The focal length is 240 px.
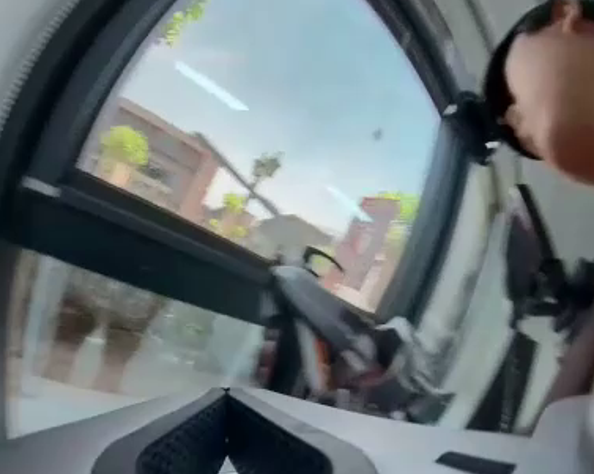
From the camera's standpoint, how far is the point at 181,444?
0.183 feet

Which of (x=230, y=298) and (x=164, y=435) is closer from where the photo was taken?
(x=164, y=435)

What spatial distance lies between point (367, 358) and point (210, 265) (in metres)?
0.215

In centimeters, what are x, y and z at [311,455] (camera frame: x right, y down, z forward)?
(0.9, 6.3, 5.4)

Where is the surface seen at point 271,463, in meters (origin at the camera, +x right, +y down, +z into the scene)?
(-0.003, 0.081, 0.064)

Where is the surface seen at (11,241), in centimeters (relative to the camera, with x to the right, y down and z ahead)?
(-30.6, -0.9, 14.2)

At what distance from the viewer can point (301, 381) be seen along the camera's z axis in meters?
0.186

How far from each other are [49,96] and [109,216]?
0.144 meters

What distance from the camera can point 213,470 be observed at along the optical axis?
0.232ft

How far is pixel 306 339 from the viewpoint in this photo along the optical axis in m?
0.195

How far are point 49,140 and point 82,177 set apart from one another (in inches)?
2.17

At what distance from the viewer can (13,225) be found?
14.1cm

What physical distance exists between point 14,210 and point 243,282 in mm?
308

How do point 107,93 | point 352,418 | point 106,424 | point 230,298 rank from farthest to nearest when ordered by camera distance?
1. point 230,298
2. point 107,93
3. point 352,418
4. point 106,424

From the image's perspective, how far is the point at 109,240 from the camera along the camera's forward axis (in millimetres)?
215

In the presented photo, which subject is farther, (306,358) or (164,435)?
(306,358)

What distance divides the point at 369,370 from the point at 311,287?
0.300 feet

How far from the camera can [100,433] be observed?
40mm

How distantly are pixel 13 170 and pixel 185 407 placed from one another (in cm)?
26.8

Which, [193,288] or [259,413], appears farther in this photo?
[193,288]

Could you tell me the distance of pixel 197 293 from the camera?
0.296 m

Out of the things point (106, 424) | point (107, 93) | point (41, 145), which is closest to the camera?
point (106, 424)

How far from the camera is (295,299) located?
0.193 metres
